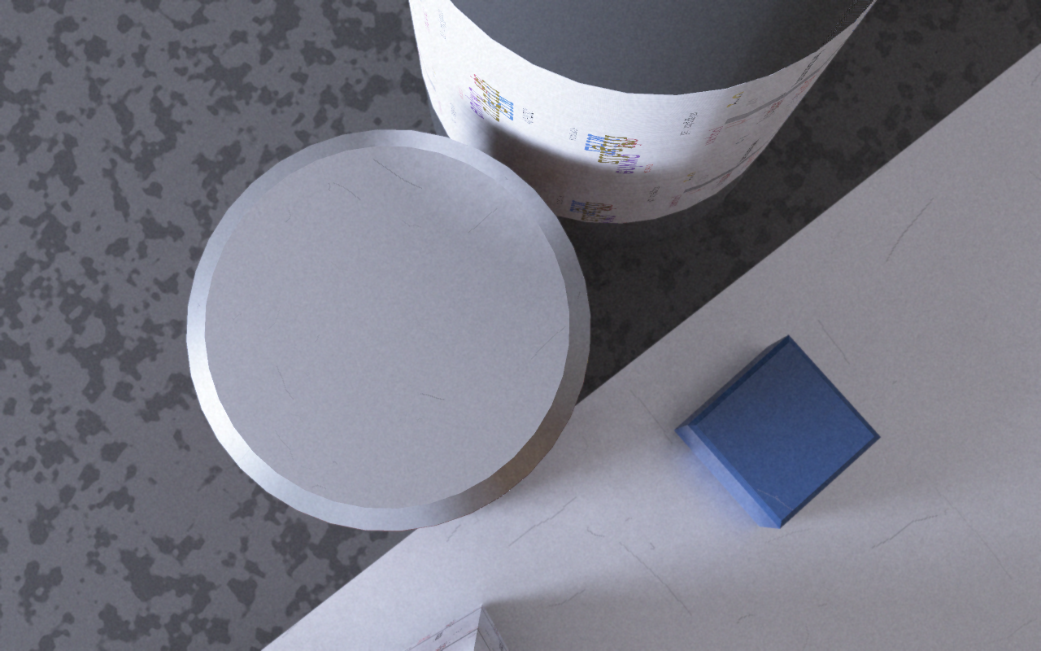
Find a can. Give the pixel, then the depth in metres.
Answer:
(388,329), 0.286 metres

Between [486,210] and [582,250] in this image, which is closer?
[486,210]

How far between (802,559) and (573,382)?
0.129m

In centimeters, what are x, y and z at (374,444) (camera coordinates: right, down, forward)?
(-2.6, 2.1, 28.4)

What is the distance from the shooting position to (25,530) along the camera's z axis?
390 mm

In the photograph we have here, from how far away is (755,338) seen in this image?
1.304 ft

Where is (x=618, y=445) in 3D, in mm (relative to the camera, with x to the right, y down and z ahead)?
(24, 30, 394)

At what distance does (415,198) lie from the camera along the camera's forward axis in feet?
0.947

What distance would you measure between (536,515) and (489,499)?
107 mm

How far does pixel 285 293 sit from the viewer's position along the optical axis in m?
0.287

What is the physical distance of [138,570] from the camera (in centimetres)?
39.0

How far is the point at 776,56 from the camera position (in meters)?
0.235

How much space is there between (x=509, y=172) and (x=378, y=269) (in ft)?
0.099

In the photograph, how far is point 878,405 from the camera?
1.299 ft

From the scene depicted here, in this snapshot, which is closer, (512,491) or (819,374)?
(819,374)

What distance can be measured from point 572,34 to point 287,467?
10.2 cm

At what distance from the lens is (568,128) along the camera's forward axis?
27.6cm
